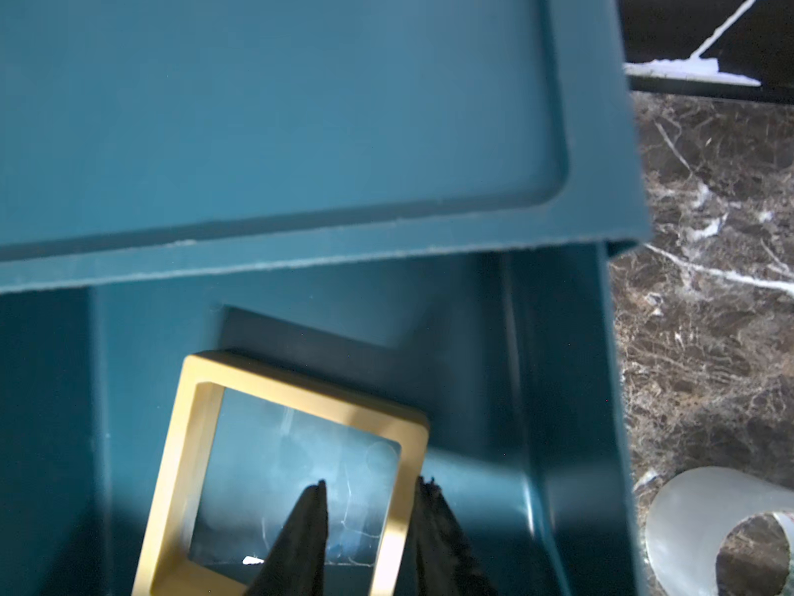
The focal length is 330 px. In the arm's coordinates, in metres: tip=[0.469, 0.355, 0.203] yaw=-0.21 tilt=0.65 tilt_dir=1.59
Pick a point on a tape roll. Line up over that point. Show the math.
Tape roll: pixel (706, 499)
Going straight down, the gripper lands at: (382, 466)
Offset right in the picture ≈ 0.188 m
Offset up in the picture ≈ -0.040 m
Picture right, in the arm's axes = (cos(yaw), sin(yaw)) = (cos(-0.21), sin(-0.21)) = (0.978, -0.208)
Picture up, in the arm's axes = (-sin(yaw), cos(yaw)) = (0.208, 0.978)
Move = offset right * picture right + offset up * picture up = 0.188 * (0.978, -0.208) + (-0.040) * (0.208, 0.978) = (0.176, -0.078) m
New position = tip + move = (0.469, 0.355) + (0.176, -0.078) = (0.645, 0.277) m
Length of the move = sqrt(0.176^2 + (-0.078)^2) = 0.193 m
Lined up before moving (within 0.02 m)? 0.193 >= 0.02, so no
